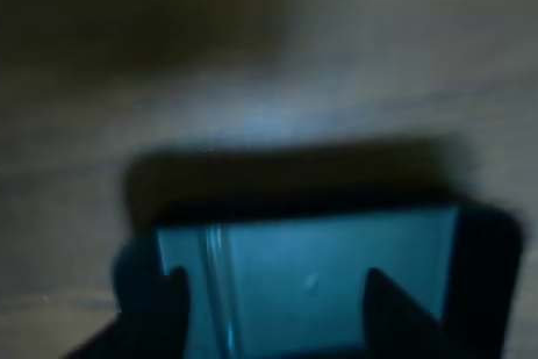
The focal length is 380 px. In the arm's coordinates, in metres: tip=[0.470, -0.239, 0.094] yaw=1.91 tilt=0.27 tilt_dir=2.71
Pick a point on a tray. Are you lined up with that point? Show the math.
Tray: at (351, 255)
Where the gripper would land: (249, 167)
Gap right in the picture ≈ 0.056 m
Gap up in the picture ≈ -0.055 m
Picture right, in the arm's axes = (cos(yaw), sin(yaw)) = (cos(1.91), sin(1.91)) = (-0.333, 0.943)
Picture up, in the arm's axes = (-sin(yaw), cos(yaw)) = (-0.943, -0.333)
Move = gap right × picture right + gap up × picture up = 0.056 × (-0.333, 0.943) + (-0.055) × (-0.943, -0.333) = (0.033, 0.071) m
Target = tip + move = (0.470, -0.239) + (0.033, 0.071) = (0.503, -0.168) m
Length of the move = √(0.033² + 0.071²) = 0.078 m
Lined up (within 0.02 m)? 0.078 ≥ 0.02, so no
